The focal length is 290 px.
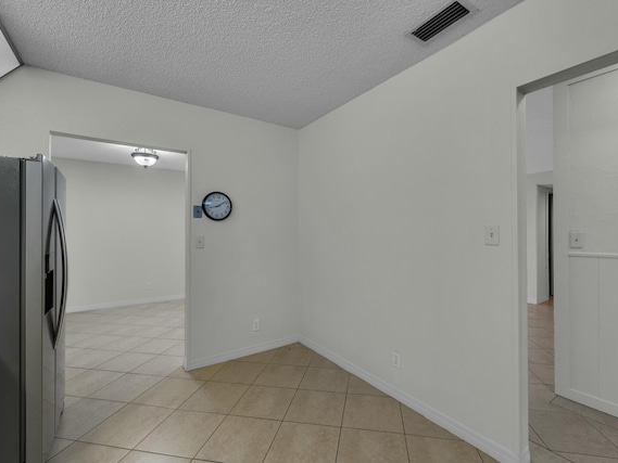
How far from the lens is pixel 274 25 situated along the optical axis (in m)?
1.75

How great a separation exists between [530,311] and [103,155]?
7.41 m

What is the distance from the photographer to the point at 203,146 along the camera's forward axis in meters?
2.92

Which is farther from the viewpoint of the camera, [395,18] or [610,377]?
[610,377]

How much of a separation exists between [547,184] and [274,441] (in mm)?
5866

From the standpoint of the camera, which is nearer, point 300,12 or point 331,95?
point 300,12

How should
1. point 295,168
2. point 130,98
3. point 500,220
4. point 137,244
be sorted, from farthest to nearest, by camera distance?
point 137,244
point 295,168
point 130,98
point 500,220

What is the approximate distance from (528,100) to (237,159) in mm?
3157

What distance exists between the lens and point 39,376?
145 centimetres

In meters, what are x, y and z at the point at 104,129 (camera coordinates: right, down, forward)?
(-1.71, -0.86, 2.48)

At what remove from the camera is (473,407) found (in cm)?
175

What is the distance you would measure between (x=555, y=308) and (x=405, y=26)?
2353 millimetres

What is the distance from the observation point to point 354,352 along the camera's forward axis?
2.69 metres

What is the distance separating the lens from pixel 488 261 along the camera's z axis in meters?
1.68

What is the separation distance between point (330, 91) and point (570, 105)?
6.20 feet

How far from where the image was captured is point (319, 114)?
3054mm

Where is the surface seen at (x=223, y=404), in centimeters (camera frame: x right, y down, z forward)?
(-66, 134, 224)

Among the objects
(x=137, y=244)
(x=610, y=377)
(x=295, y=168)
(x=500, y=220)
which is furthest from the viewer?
(x=137, y=244)

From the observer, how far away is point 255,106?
2.89m

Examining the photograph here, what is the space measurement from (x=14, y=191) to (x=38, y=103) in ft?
4.46

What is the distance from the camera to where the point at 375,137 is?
8.04 ft

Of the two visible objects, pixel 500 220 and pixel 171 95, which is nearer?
pixel 500 220

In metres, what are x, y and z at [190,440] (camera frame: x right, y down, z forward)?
(-0.75, 1.33, 1.86)
